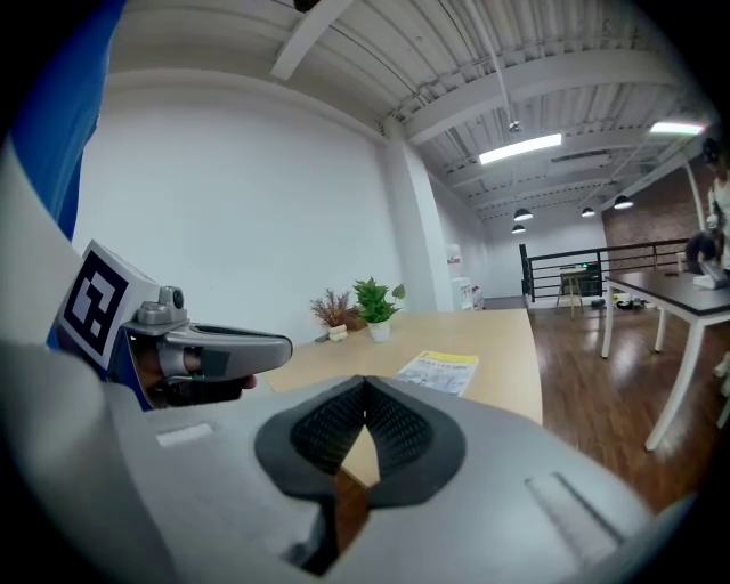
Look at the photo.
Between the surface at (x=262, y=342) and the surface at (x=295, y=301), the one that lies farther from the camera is the surface at (x=295, y=301).
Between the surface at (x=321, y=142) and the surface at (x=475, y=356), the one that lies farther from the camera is the surface at (x=321, y=142).
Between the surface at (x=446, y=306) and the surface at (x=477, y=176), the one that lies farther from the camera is the surface at (x=477, y=176).
